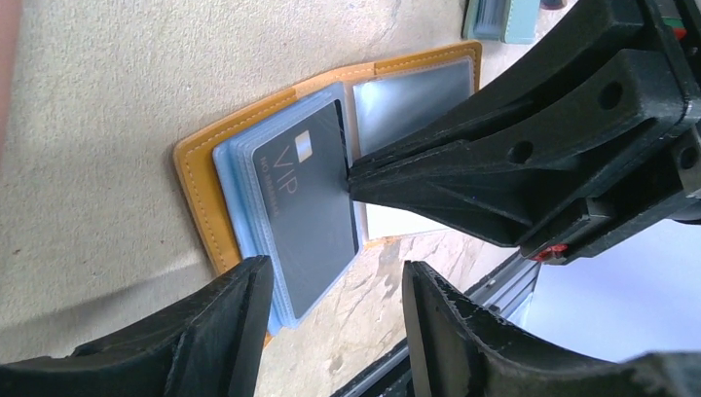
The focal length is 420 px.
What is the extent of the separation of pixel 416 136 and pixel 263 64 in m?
0.07

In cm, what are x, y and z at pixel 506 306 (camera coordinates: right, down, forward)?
(21.5, 14.8, 57.1)

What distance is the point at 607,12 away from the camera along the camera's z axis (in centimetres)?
12.2

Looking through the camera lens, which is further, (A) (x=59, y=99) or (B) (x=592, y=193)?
(B) (x=592, y=193)

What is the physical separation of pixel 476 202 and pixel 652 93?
7.7 cm

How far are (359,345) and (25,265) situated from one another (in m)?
0.21

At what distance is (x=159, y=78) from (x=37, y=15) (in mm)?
33

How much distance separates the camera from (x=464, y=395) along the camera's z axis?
0.238 ft

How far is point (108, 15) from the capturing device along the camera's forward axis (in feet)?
0.37

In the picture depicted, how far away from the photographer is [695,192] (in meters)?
0.11

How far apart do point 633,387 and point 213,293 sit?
9.2 centimetres

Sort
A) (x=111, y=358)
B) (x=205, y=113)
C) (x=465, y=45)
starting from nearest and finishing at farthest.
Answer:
(x=111, y=358)
(x=205, y=113)
(x=465, y=45)

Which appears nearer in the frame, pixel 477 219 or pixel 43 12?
pixel 43 12

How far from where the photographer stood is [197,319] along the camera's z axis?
8.8 cm

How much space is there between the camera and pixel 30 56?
0.10 metres

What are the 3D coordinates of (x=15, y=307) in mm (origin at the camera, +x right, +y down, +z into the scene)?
(-92, 30, 116)

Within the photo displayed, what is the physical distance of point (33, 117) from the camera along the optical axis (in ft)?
0.35

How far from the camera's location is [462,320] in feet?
0.29

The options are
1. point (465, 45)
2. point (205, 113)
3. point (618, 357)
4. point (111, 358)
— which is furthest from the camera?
point (618, 357)

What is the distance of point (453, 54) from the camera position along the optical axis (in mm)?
207

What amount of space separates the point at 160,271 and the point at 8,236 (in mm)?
47

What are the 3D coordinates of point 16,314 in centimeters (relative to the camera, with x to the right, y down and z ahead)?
(-9.2, 3.2, 11.6)

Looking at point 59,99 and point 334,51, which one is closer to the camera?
point 59,99
